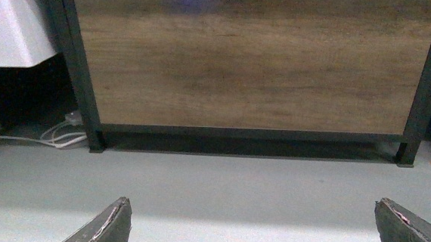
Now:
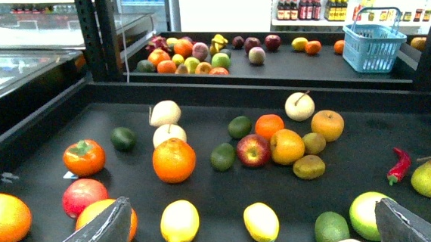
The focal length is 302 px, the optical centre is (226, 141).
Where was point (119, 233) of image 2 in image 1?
on the gripper
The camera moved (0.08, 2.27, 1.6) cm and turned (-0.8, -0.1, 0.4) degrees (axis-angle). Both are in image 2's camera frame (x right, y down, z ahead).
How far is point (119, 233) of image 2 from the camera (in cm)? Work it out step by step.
Same point in image 1: it moves with the camera, so can't triangulate
Estimated depth ≈ 9.1 cm
